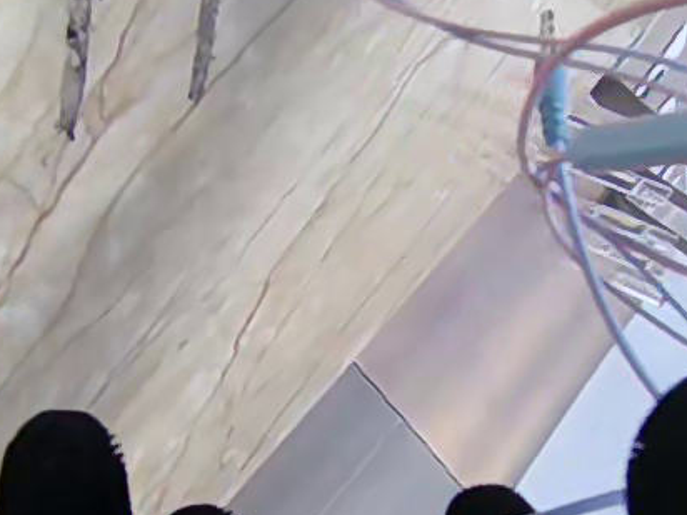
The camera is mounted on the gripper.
Of the point at (546, 407) and the point at (369, 234), which one is farther from the camera?
The point at (546, 407)
From the camera, how far is the point at (382, 74)?
Roughly 414 millimetres
Let me know the depth of the point at (379, 454).
Roughly 611 millimetres
distance the point at (379, 454) and the point at (37, 125)
Roughly 423 millimetres
Determine whether the point at (237, 119) is positioned farther from the camera than the point at (37, 125). Return a boolean.
True
Camera distance of the point at (511, 39)?
Roughly 546 millimetres
Based on this photo, what's the distance between the point at (237, 119) and the point at (546, 407)?
Roughly 417 millimetres
